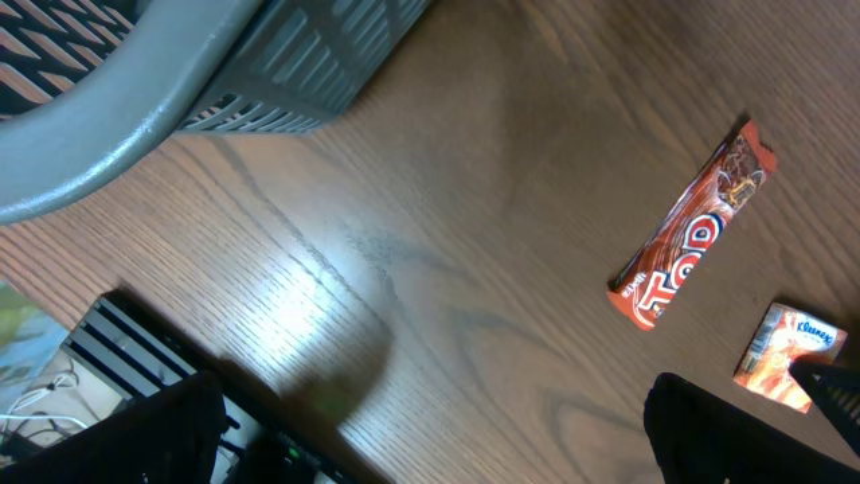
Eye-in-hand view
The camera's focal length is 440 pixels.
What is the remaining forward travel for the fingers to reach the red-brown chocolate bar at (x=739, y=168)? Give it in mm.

Approximately 273mm.

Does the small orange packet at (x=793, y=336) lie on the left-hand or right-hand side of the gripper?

I'd say right.

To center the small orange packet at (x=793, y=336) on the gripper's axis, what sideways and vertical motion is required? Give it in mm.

It's 301mm right and 158mm down.

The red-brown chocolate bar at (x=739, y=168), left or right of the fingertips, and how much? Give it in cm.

Just about 24.9cm right.

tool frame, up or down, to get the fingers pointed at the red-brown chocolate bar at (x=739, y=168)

Shift down.

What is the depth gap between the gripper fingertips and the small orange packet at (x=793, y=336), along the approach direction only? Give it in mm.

Approx. 220mm.

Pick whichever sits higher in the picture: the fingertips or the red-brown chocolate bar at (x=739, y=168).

The red-brown chocolate bar at (x=739, y=168) is higher in the picture.

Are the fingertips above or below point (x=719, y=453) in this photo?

The fingertips appear above point (x=719, y=453) in the photo.

